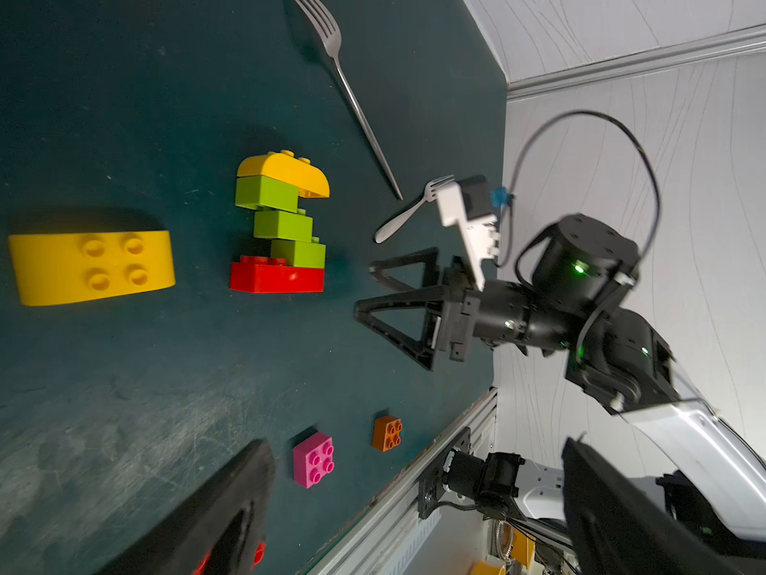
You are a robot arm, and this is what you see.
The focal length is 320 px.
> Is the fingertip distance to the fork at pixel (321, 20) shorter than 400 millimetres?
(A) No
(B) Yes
B
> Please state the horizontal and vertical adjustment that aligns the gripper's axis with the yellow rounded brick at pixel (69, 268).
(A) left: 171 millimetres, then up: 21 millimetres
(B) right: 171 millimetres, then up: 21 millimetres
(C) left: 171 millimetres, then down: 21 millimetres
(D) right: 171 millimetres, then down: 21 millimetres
A
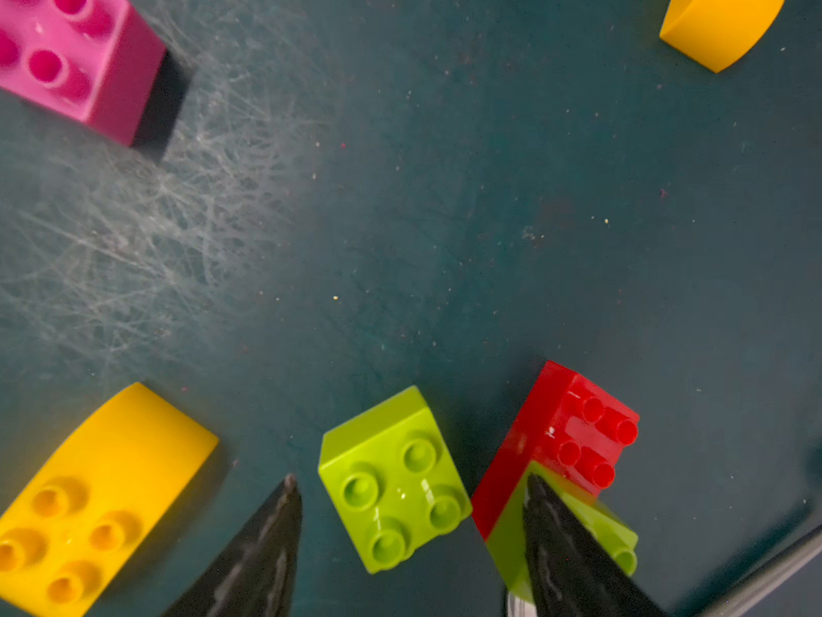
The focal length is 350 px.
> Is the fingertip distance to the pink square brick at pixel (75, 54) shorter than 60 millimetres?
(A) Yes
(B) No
B
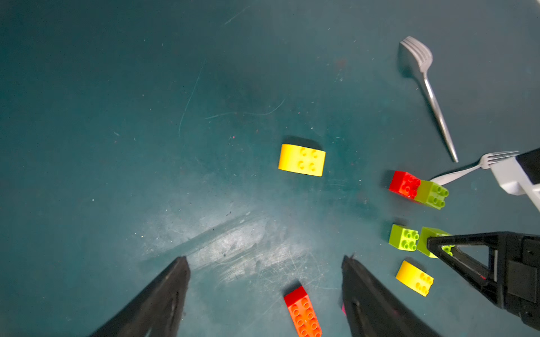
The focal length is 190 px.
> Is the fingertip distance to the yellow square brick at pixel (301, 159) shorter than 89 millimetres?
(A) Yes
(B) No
B
